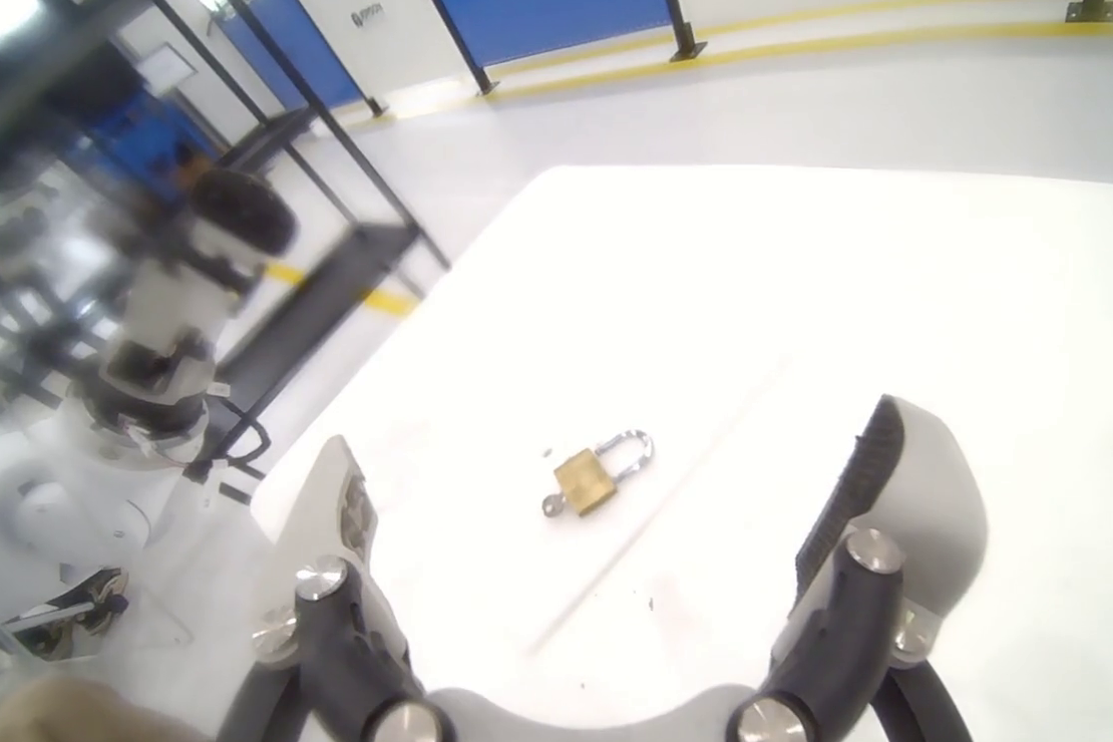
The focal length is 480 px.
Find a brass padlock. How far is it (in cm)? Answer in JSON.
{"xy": [587, 486], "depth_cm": 35.9}
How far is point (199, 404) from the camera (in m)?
0.29
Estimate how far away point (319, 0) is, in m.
2.93
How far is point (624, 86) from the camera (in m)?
2.20
